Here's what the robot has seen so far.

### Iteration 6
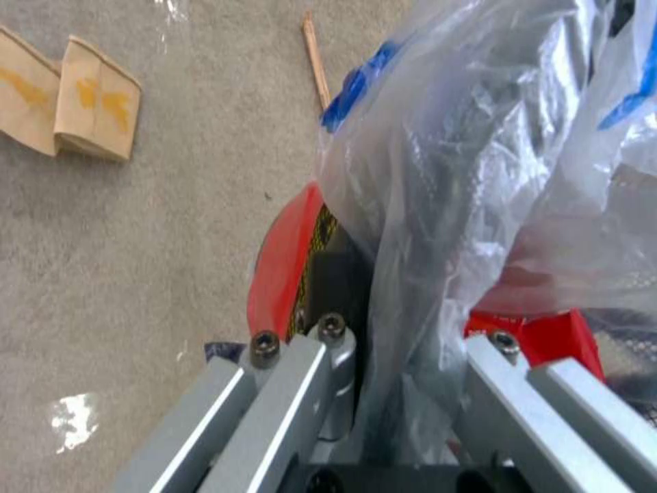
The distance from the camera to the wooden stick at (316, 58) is 56.1 cm.
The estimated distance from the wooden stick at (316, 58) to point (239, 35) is 12.6 cm.
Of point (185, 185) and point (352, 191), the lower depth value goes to point (352, 191).

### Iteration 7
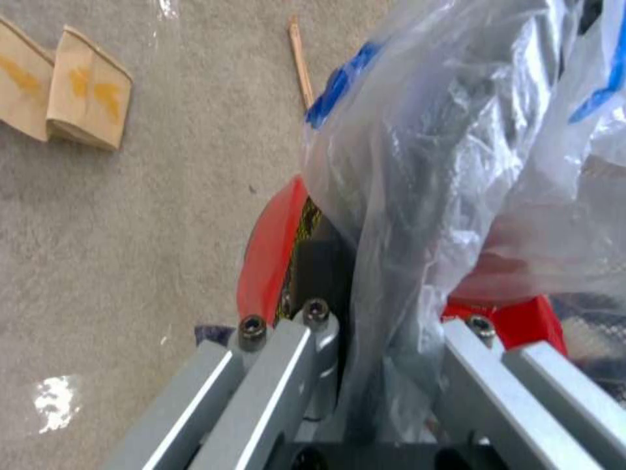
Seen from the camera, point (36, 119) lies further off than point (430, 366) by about 27.8 cm.
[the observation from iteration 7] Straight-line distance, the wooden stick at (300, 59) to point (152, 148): 27.5 cm.
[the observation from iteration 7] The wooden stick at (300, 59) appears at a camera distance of 56.3 cm.
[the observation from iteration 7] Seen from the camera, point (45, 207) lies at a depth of 39.0 cm.
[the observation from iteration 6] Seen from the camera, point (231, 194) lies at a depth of 49.2 cm.
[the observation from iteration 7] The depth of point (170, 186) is 45.8 cm.
